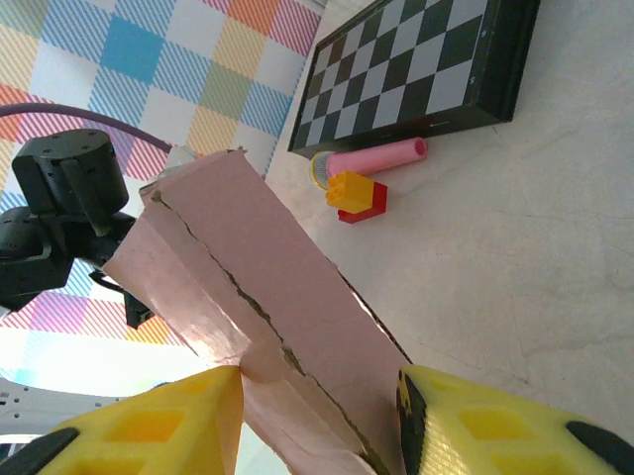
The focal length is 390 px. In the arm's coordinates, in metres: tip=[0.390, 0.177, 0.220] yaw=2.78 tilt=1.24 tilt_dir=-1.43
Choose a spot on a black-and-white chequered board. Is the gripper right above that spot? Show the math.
Black-and-white chequered board: at (416, 69)
Where the gripper would land: (318, 385)
Gap right in the picture ~ -0.062 m (measured in the arm's xy plane; from this camera angle, the point appears right of the landing spot)
Gap up in the picture ~ 0.312 m
Picture right, in the arm's axes = (cos(yaw), sin(yaw)) = (cos(2.78), sin(2.78)) = (-0.935, 0.354)
Picture up, in the arm's axes = (-sin(yaw), cos(yaw)) = (-0.354, -0.935)
Move = gap right * picture right + gap up * picture up = -0.062 * (-0.935, 0.354) + 0.312 * (-0.354, -0.935) = (-0.052, -0.314) m
Goal = tip + move = (0.390, 0.177) + (-0.052, -0.314) = (0.338, -0.137) m
Length of the move = sqrt((-0.052)**2 + (-0.314)**2) = 0.318 m
Lined up (within 0.02 m)? 0.318 >= 0.02, so no
